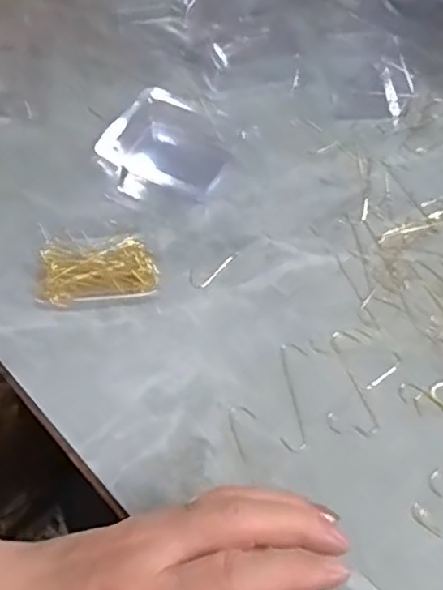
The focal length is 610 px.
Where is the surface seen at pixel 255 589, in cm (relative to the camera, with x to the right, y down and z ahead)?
(1.2, 10.7, 22.7)

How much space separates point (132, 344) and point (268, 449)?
10.1cm

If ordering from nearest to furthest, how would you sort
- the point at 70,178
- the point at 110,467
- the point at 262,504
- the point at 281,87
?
the point at 262,504 < the point at 110,467 < the point at 70,178 < the point at 281,87

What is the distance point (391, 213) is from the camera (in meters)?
0.421

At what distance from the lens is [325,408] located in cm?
35.1

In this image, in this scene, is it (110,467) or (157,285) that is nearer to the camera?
(110,467)

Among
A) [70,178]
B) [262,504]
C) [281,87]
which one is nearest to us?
[262,504]

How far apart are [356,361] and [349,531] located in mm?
94

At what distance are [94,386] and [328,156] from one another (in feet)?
0.767

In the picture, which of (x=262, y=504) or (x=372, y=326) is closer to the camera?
(x=262, y=504)

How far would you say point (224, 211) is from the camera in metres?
0.413

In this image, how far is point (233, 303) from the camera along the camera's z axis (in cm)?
38.4

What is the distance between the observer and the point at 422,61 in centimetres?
48.9

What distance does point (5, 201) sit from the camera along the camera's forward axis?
423 mm

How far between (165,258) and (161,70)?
0.160 metres

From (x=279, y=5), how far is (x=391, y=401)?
0.323 m

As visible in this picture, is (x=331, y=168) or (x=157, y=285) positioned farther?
(x=331, y=168)

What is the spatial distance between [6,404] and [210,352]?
0.428 m

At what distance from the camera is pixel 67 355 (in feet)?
1.191

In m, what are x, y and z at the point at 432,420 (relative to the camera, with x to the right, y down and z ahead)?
(0.119, 0.070, 0.350)

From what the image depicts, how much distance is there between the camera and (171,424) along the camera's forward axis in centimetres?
34.6

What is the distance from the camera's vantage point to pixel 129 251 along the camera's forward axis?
1.237 ft

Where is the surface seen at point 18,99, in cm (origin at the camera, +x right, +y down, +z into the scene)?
(-15.6, -15.1, 46.2)
